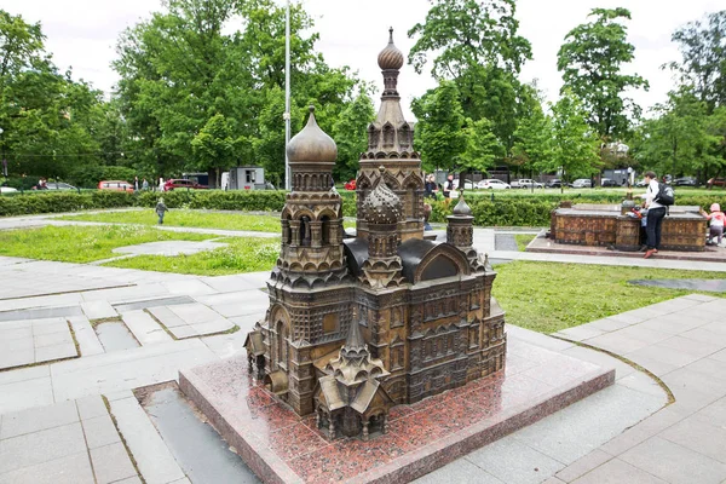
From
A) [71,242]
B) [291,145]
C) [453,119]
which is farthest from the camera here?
[453,119]

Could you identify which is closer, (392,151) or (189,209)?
(392,151)

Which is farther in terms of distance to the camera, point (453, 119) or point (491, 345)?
point (453, 119)

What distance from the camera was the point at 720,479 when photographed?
4605 millimetres

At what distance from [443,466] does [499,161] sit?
6386 centimetres

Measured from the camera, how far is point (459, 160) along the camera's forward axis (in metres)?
38.6

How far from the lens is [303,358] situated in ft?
18.2

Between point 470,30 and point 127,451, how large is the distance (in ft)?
136

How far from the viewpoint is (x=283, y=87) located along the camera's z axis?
134 feet

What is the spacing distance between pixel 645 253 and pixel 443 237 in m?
12.3

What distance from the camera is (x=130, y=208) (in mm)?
37031

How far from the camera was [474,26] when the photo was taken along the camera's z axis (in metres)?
39.6

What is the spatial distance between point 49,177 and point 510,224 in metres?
48.4

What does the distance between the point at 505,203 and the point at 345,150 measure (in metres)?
13.0

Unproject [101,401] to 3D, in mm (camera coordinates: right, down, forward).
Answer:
(-3467, 2106, 6238)

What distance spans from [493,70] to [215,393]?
39102 millimetres

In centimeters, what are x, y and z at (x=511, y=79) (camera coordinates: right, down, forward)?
(1270, -1395, 4041)

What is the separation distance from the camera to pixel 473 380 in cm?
654

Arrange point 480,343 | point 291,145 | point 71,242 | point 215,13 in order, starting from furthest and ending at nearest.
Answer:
1. point 215,13
2. point 71,242
3. point 480,343
4. point 291,145

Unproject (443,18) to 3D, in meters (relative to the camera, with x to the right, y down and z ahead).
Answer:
(6.72, -18.63, 39.34)

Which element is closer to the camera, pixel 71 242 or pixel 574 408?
pixel 574 408

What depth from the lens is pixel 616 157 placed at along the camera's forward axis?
57.3 meters

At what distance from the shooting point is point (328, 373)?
17.5 ft
